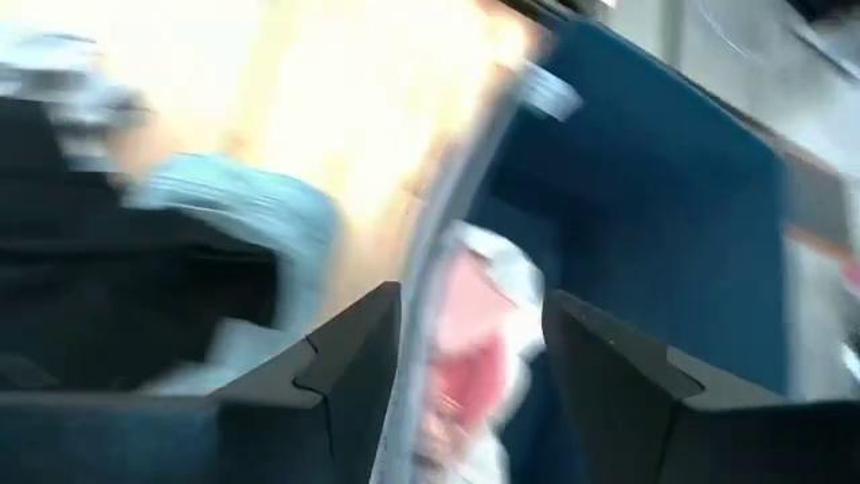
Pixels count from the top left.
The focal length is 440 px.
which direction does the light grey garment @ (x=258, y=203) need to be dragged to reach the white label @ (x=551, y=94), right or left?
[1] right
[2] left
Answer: [1]
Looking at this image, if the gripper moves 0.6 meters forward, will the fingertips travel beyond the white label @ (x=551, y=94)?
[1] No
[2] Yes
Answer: [2]
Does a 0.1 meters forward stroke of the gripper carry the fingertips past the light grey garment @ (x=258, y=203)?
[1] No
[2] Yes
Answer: [1]
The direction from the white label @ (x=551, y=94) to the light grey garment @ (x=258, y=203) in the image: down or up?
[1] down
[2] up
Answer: [1]
